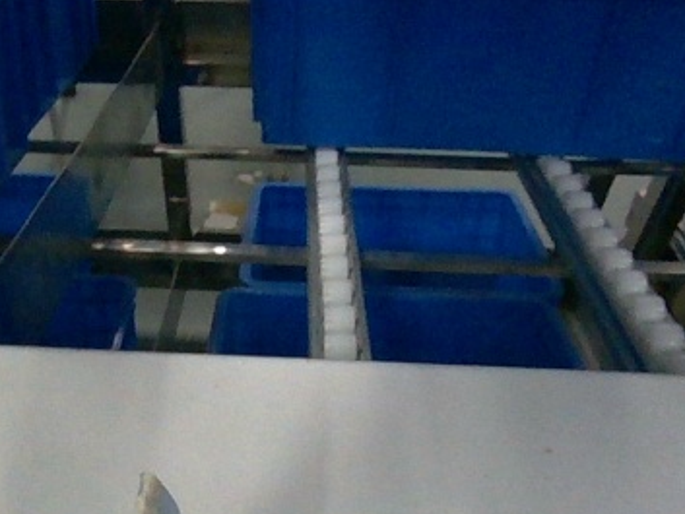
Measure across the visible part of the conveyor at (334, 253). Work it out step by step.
True span ≈ 4.0 cm
Opposite edges: (308, 255), (356, 253)
Apparent span = √((356 − 308)² + (255 − 253)²) = 48 px
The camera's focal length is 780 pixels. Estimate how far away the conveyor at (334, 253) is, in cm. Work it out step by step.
Distance = focal length × true span ÷ apparent span = 780 × 4.0 ÷ 48 = 65.0 cm
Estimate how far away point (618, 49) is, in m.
0.696
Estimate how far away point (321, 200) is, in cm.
69.2
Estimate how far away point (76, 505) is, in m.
0.369
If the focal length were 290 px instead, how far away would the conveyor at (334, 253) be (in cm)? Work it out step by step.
Distance = focal length × true span ÷ apparent span = 290 × 4.0 ÷ 48 = 24.2 cm
